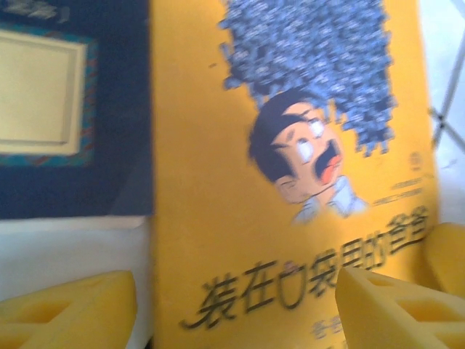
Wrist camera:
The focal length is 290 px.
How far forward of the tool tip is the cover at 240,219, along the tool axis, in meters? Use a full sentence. Depth-wise, along the approach, the cover at 240,219 lies in front of the fingers by 0.013 meters.
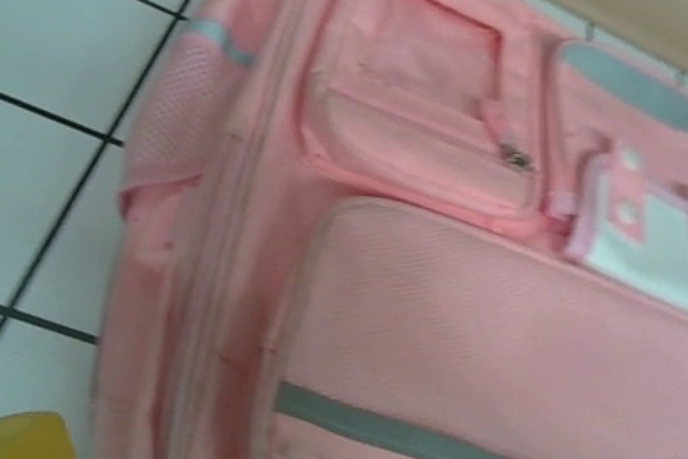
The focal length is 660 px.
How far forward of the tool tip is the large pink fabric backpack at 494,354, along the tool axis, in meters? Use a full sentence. Depth-wise, along the approach, the large pink fabric backpack at 494,354 lies in front of the fingers by 0.129 meters.
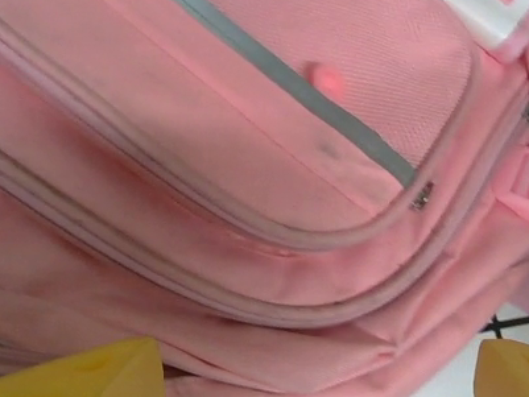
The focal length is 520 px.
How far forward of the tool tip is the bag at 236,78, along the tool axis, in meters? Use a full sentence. Depth-wise, along the approach, the bag at 236,78 lies in front of the fingers by 0.101 meters.
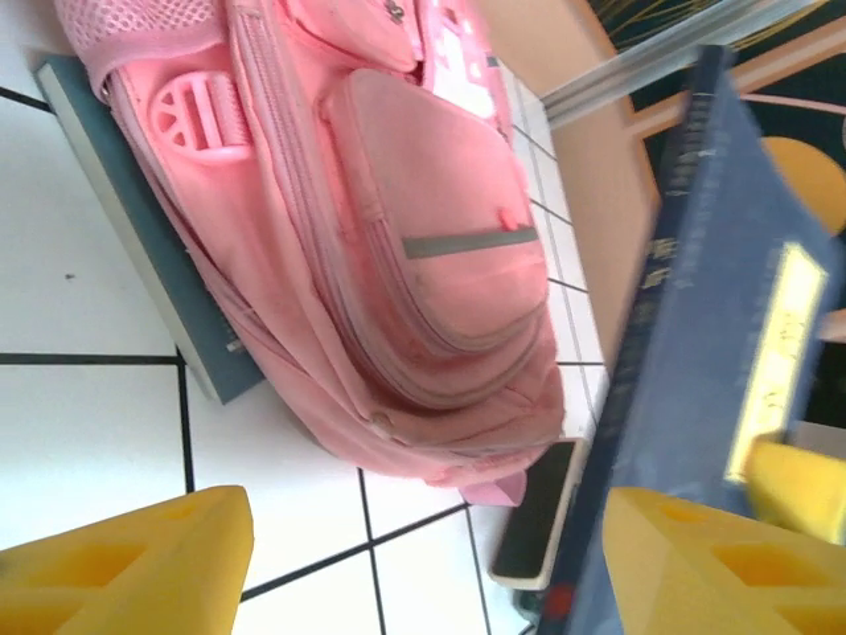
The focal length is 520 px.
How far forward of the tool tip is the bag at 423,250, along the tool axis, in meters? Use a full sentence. Depth-wise, along the approach, the bag at 423,250 lies in front of the fingers by 0.160 meters.
